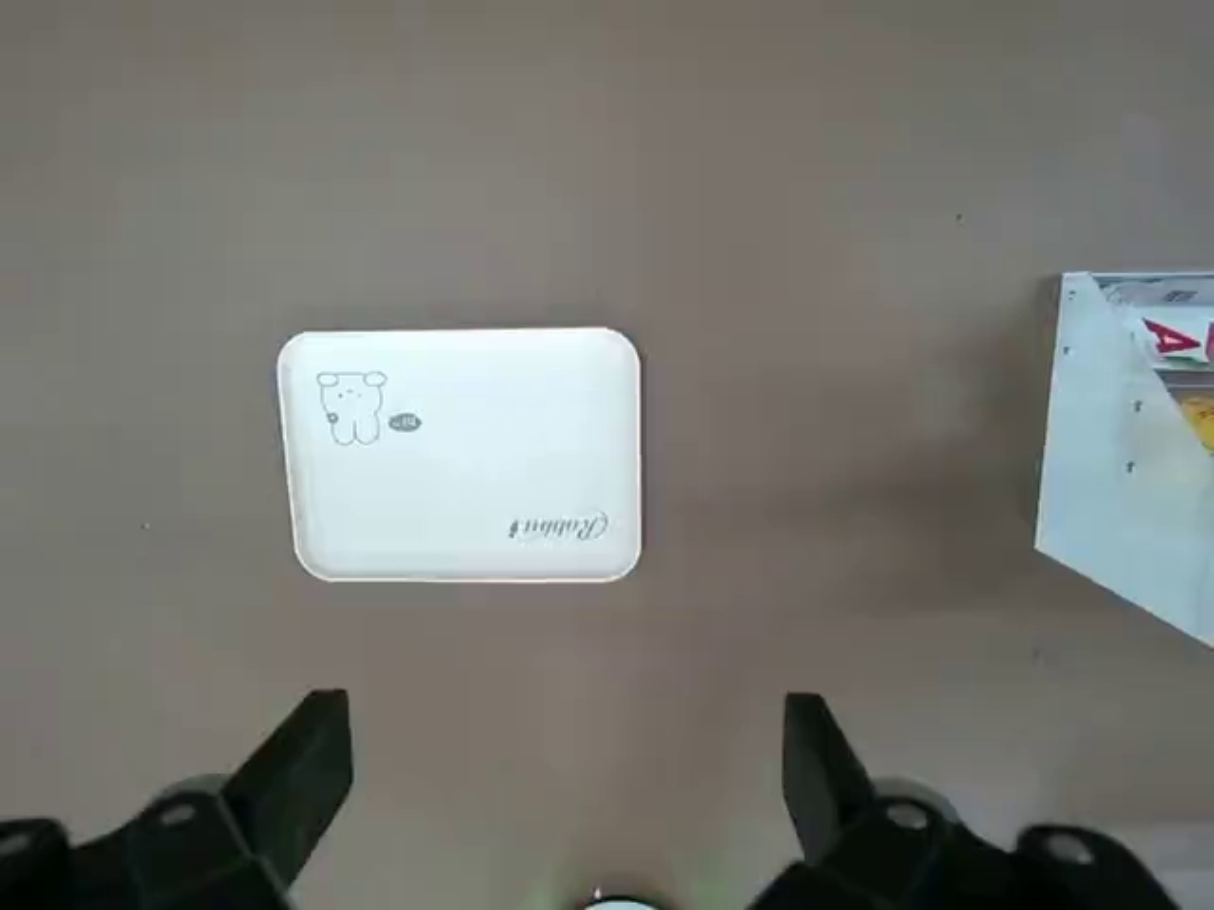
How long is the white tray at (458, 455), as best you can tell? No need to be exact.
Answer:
It measures roughly 31 cm.
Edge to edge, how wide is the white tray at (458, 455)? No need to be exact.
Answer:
About 22 cm.
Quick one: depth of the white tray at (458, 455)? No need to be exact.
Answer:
I'd say 64 cm.
